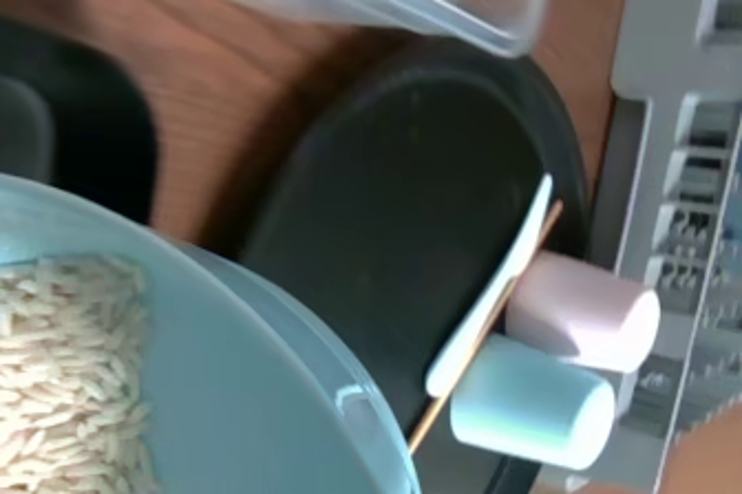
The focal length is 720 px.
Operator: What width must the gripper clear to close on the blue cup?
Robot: It measures about 2.6 inches.
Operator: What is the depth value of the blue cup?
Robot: About 17.0 inches.
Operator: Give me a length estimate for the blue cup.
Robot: 3.8 inches, roughly.
